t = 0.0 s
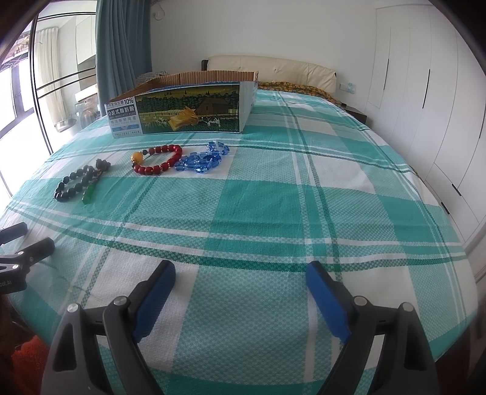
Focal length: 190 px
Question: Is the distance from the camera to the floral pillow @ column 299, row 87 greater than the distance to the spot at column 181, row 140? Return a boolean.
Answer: true

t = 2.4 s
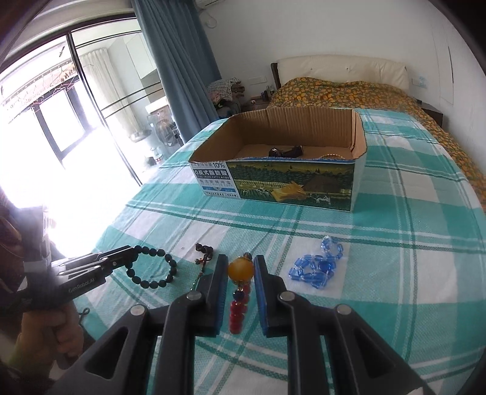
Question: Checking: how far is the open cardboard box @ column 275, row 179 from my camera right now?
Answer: 26.0 cm

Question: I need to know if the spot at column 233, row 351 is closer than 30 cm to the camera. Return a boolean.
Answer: true

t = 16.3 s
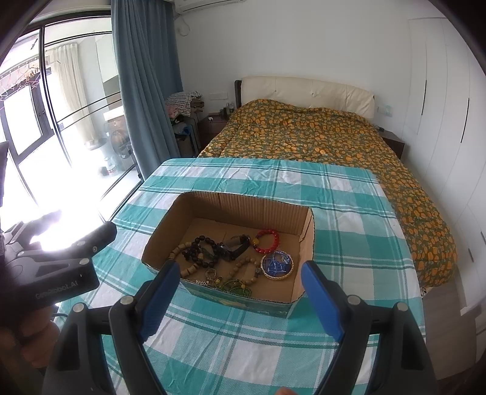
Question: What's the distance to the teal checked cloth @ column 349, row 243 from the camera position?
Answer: 37.9 cm

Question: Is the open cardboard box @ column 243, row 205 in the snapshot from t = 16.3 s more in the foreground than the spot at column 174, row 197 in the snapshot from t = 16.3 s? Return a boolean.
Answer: true

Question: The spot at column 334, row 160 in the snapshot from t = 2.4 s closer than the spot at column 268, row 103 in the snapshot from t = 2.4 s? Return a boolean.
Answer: true

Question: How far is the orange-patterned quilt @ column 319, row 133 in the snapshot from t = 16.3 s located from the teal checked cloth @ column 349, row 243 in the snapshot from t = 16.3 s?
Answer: 152.3 cm

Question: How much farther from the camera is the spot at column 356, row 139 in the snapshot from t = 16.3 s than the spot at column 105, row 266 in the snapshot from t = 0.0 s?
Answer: 137.7 cm

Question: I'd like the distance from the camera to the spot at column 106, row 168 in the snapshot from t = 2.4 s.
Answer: 232.2 cm

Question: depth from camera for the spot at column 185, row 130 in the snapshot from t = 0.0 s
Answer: 28.8 cm

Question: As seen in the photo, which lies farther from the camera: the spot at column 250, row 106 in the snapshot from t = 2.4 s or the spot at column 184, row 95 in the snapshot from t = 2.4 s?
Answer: the spot at column 250, row 106 in the snapshot from t = 2.4 s

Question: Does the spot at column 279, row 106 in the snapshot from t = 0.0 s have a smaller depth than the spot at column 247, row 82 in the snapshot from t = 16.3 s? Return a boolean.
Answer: true

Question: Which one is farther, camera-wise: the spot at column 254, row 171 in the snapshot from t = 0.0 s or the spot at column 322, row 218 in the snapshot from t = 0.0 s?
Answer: the spot at column 254, row 171 in the snapshot from t = 0.0 s

